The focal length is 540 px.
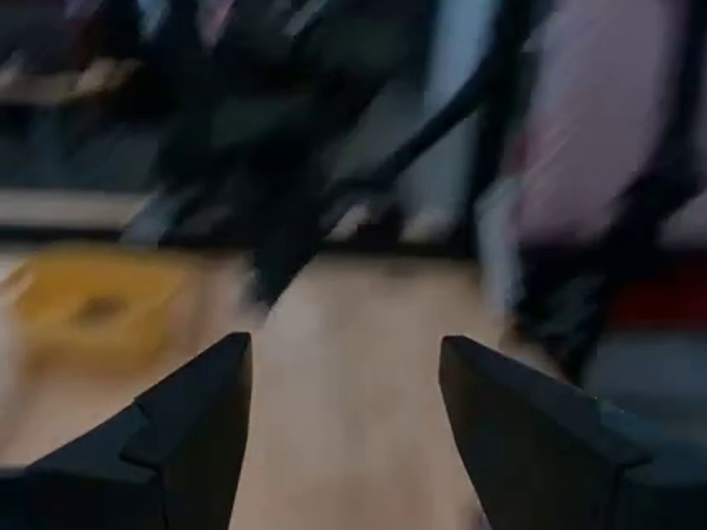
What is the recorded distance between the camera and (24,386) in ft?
1.368

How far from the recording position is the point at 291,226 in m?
0.387

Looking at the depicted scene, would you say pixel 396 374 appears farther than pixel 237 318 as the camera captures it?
No

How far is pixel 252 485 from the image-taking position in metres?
0.363

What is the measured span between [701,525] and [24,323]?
496 millimetres

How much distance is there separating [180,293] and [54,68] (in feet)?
9.077

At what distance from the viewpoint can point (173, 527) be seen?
59mm

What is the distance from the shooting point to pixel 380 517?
356 millimetres

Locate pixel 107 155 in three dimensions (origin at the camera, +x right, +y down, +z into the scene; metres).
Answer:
(-1.496, -0.668, 3.124)

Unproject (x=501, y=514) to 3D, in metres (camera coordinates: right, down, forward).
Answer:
(0.022, 0.038, 0.085)

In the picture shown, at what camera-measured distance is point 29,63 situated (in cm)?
258.3

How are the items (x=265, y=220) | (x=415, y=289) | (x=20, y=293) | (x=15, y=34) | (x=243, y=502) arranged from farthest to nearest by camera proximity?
(x=15, y=34) → (x=415, y=289) → (x=20, y=293) → (x=265, y=220) → (x=243, y=502)

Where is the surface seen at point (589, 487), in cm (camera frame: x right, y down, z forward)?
(2.7, 2.6, 6.5)

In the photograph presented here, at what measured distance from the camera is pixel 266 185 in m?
0.396

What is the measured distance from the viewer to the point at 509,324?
612mm

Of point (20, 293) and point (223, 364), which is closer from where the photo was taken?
point (223, 364)

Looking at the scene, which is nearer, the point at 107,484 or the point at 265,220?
the point at 107,484

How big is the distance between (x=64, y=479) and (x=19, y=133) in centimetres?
325.3

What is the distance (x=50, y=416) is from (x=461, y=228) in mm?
524

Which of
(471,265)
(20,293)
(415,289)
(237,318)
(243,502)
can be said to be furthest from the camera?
(471,265)

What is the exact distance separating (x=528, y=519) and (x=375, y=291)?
57.1 centimetres

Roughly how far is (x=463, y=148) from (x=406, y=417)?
35.9 cm

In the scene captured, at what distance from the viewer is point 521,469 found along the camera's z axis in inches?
3.12
